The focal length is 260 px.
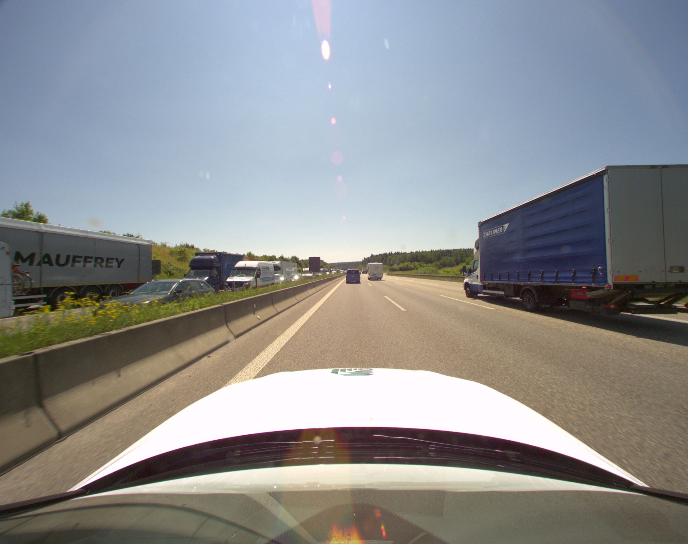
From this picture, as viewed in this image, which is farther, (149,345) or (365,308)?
(365,308)

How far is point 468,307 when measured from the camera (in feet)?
33.4

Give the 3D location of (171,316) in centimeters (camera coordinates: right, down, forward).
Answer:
(-286, 74, 417)

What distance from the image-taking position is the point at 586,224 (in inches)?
272

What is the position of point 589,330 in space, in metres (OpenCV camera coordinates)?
(5.68, 1.40, 6.08)

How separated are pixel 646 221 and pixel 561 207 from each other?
237 centimetres

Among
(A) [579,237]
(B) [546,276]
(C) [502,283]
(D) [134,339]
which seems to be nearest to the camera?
(D) [134,339]

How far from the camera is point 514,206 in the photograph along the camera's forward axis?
9856 mm

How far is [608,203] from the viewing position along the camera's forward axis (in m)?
6.27

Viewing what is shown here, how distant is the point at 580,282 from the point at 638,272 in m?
1.46

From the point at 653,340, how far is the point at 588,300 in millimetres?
3815

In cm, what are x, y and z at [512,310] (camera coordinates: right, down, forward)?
(585, 141, 921)

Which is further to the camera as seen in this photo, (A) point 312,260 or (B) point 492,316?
(A) point 312,260

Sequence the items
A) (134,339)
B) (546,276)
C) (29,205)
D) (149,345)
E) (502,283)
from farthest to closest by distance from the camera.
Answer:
(29,205) → (502,283) → (546,276) → (149,345) → (134,339)

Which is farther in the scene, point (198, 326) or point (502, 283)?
point (502, 283)

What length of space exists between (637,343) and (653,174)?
11.4 ft

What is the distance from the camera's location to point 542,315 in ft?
26.9

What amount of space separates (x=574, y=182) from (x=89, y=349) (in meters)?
10.6

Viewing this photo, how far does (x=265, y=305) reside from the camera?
8600mm

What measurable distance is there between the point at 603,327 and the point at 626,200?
9.87ft

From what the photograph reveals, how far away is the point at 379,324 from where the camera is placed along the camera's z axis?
7.18 meters

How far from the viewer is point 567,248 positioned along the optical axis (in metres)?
7.48

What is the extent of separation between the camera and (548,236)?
26.8ft
